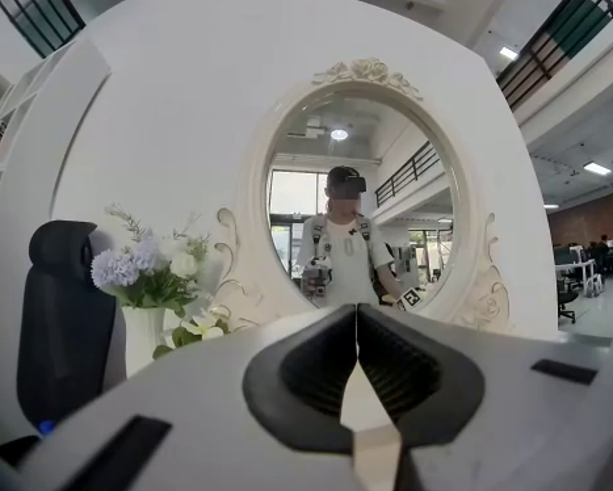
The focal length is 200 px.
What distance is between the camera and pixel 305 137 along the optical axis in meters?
0.41

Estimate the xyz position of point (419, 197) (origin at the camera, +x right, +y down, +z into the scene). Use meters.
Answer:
(0.258, -0.106, 0.397)

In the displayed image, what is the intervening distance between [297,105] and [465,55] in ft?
2.86

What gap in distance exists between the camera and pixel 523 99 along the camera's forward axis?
1106 millimetres

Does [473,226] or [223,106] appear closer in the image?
[473,226]

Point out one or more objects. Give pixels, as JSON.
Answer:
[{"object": "dark chair", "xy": [66, 322]}]

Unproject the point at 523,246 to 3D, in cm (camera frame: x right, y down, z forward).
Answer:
(59.1, 3.2, 35.4)

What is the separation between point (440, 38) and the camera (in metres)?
0.45

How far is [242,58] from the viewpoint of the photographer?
41.9 centimetres

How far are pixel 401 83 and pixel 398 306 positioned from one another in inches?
21.70

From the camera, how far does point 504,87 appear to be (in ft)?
4.31

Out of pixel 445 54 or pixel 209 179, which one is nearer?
pixel 209 179

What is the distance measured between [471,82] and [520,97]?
8.245ft

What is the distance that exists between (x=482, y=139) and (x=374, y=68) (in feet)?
1.27

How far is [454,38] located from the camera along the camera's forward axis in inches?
67.71

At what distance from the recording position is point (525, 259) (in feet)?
1.15

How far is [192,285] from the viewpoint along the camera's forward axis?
1.151ft

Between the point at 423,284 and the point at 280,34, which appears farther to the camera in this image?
the point at 280,34
